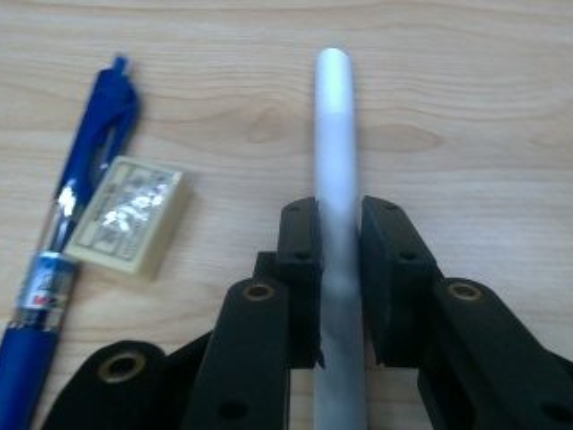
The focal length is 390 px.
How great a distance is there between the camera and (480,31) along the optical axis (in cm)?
13.9

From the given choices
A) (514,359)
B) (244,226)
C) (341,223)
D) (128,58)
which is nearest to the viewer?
(514,359)

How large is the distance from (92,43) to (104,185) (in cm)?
7.5

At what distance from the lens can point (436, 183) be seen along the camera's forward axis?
11.8 centimetres

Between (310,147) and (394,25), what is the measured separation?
6.1cm

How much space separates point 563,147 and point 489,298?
8.1 cm

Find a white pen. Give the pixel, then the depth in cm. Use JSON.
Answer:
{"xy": [335, 135], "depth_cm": 10.8}

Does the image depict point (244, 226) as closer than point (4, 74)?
Yes

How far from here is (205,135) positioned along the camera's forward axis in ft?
0.431

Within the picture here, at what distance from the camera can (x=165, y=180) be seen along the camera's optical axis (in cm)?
11.3

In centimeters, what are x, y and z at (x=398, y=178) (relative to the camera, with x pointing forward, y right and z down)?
(11.9, 3.5, -1.1)

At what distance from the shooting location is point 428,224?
0.113m

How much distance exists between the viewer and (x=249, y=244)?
0.378 ft

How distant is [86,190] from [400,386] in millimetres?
102

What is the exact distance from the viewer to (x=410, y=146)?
12.3cm

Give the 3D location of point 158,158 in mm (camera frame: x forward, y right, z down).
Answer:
(130, -42, -19)

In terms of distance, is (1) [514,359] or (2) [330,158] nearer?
(1) [514,359]

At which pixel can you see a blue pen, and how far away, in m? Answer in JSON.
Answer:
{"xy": [47, 283], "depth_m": 0.106}

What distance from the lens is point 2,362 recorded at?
9.9 centimetres

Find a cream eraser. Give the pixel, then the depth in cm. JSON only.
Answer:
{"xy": [129, 215], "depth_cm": 10.8}
